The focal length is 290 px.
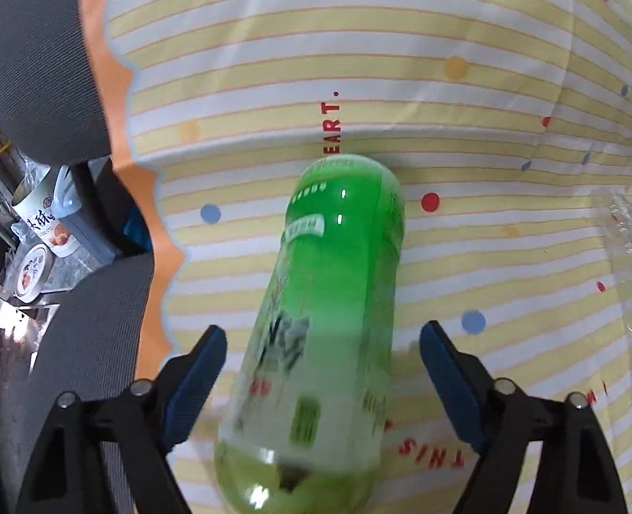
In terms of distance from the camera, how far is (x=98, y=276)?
0.200m

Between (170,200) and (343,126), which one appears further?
(170,200)

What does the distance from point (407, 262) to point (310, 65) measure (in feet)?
0.432

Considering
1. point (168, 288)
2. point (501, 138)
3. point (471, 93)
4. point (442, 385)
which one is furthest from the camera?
point (168, 288)

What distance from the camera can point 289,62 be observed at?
0.126 meters

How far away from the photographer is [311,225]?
128mm

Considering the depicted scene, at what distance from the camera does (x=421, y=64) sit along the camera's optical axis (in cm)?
12.2

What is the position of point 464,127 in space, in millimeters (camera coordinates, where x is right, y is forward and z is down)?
(91, 149, -80)

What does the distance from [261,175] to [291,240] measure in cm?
6.6

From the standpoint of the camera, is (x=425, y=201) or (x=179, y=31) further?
(x=425, y=201)

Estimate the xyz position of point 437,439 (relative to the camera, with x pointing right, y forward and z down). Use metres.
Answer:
(0.060, 0.116, 0.092)

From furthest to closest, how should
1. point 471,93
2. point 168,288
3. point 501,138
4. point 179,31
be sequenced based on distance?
point 168,288 > point 501,138 > point 471,93 > point 179,31

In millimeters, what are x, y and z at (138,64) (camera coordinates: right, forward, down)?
(-104, 117, -111)

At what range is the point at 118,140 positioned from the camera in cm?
14.5

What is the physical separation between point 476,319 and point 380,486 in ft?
0.351

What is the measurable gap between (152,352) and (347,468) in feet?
0.479

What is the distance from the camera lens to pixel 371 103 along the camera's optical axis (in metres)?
0.141

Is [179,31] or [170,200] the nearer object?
[179,31]

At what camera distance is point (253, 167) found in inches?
6.64

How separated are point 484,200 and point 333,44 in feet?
0.536

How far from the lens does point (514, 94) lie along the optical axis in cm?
12.6

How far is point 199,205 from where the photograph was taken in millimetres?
190

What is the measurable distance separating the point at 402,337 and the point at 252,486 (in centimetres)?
11.2
